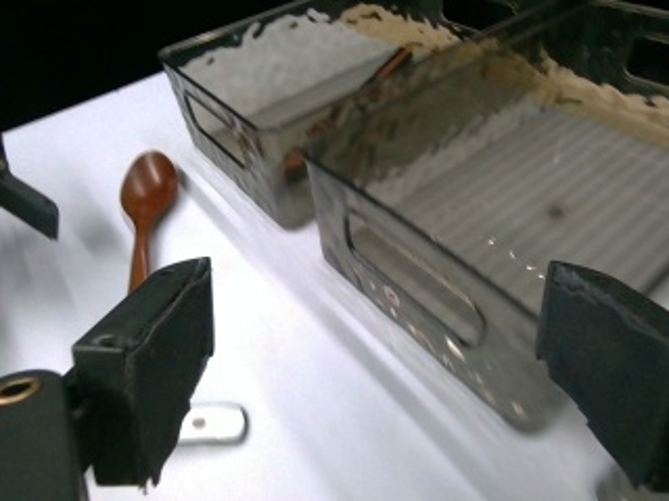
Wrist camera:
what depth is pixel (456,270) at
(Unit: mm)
Roughly 165 millimetres.
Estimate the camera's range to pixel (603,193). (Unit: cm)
Roughly 28.8 centimetres.
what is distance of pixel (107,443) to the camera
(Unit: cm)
Roughly 6.2 centimetres.
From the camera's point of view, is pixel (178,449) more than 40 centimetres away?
No.
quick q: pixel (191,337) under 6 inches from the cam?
Yes.
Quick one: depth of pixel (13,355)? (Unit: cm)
Roughly 25.2 centimetres.
